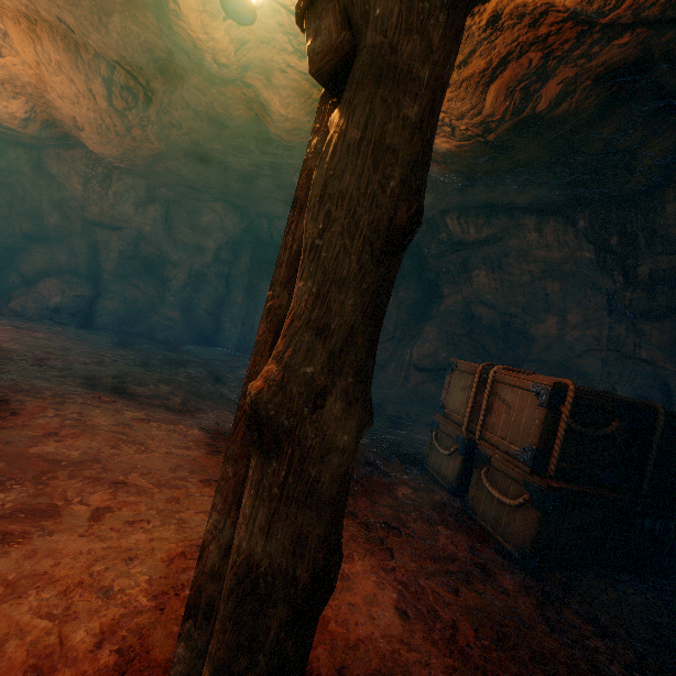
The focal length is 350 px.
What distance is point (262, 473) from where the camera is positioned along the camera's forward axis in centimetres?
116

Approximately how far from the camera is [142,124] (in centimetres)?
700

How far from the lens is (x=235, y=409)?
5.85m

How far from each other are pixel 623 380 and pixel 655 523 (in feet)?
13.7

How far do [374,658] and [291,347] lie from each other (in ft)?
6.38

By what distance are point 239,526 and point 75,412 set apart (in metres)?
3.62

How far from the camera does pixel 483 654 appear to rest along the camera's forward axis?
213cm

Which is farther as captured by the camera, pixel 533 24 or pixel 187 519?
pixel 533 24

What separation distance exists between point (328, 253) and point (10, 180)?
1453 centimetres

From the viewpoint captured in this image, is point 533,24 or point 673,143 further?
point 673,143

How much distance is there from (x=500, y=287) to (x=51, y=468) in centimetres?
890

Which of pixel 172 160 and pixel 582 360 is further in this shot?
pixel 172 160

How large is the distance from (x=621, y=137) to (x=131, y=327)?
12.9 meters

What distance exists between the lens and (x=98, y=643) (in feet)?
5.03

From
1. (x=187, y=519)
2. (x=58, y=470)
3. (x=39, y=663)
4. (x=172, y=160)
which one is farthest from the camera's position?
(x=172, y=160)

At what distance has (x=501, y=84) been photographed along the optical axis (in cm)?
381

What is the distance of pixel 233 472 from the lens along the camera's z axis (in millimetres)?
1421

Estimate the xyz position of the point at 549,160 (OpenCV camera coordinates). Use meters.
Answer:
(3.25, -2.73, 5.42)

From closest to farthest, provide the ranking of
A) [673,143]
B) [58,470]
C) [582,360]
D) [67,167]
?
[58,470], [673,143], [582,360], [67,167]

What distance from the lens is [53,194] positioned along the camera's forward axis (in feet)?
35.8

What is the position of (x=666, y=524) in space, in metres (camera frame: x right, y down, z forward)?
(3.31, 1.88, 3.60)

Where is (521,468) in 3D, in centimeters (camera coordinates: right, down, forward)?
(176, 126, 343)

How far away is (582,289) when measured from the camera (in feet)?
24.9
